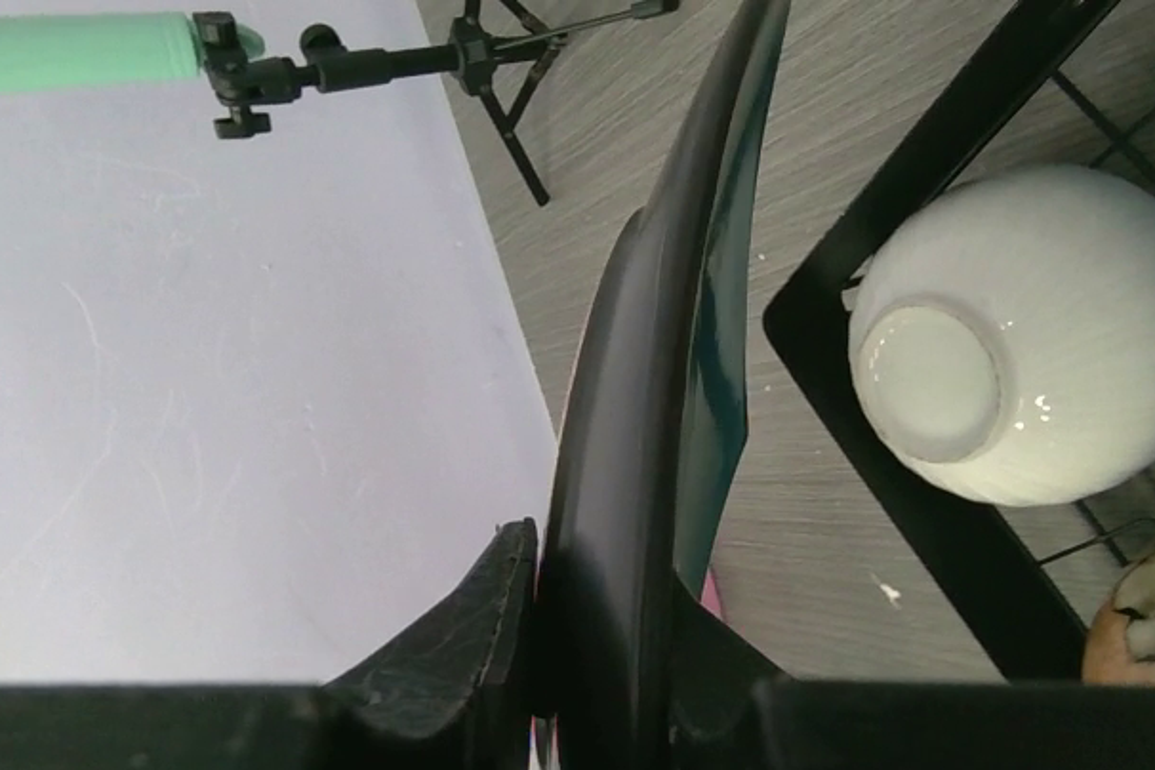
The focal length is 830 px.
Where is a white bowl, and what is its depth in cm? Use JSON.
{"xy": [1039, 300], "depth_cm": 23.4}
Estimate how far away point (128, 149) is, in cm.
61.4
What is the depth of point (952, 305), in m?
0.248
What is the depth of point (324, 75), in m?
0.429
